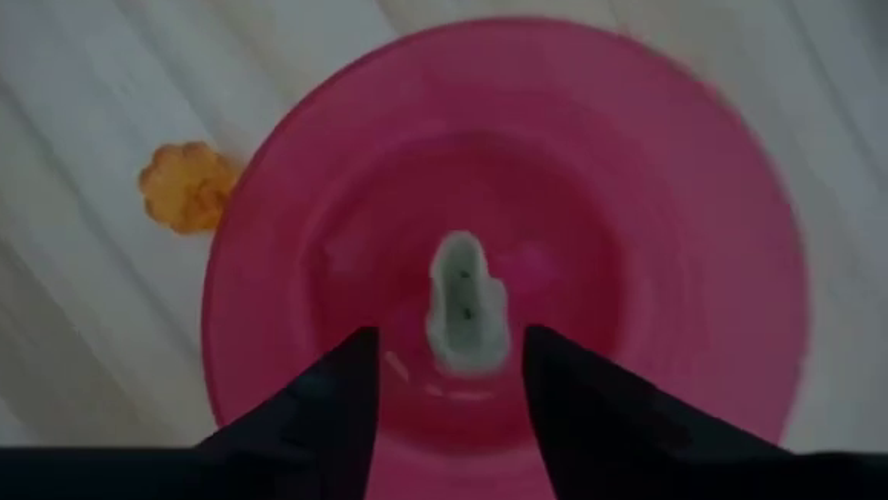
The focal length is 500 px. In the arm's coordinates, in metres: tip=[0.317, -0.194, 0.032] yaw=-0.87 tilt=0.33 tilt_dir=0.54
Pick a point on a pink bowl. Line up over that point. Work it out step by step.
Pink bowl: pixel (517, 131)
Going straight down, the gripper lands at: (438, 329)
Gap right in the image ≈ 0.022 m
Gap up in the image ≈ 0.053 m
Image right, in the arm's axes = (cos(yaw), sin(yaw)) = (cos(-0.87), sin(-0.87)) = (0.645, -0.764)
Image up, in the arm's axes = (-sin(yaw), cos(yaw)) = (0.764, 0.645)
Move = gap right · image right + gap up · image up = 0.022 · (0.645, -0.764) + 0.053 · (0.764, 0.645) = (0.055, 0.017) m
New position = tip + move = (0.317, -0.194) + (0.055, 0.017) = (0.372, -0.177) m
Distance to move = √(0.055² + 0.017²) = 0.058 m
Lined up before moving (within 0.02 m)? 0.058 ≥ 0.02, so no
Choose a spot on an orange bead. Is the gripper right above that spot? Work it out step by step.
Orange bead: pixel (187, 180)
Going straight down, the gripper lands at: (438, 329)
Gap right in the image ≈ -0.066 m
Gap up in the image ≈ 0.038 m
Image right, in the arm's axes = (cos(yaw), sin(yaw)) = (cos(-0.87), sin(-0.87)) = (0.645, -0.764)
Image up, in the arm's axes = (-sin(yaw), cos(yaw)) = (0.764, 0.645)
Move = gap right · image right + gap up · image up = -0.066 · (0.645, -0.764) + 0.038 · (0.764, 0.645) = (-0.014, 0.075) m
New position = tip + move = (0.317, -0.194) + (-0.014, 0.075) = (0.303, -0.119) m
Distance to move = √((-0.014)² + 0.075²) = 0.076 m
Lined up (within 0.02 m)? 0.076 ≥ 0.02, so no
